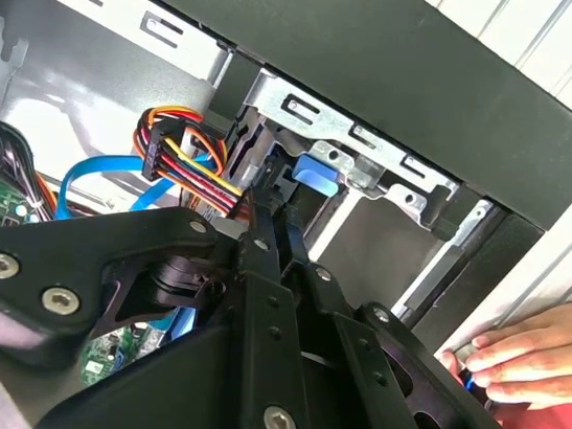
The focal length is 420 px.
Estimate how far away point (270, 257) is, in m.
0.12
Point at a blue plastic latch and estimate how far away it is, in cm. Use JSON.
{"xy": [311, 172], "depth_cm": 14.7}
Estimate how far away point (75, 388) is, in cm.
7.0
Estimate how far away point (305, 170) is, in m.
0.15
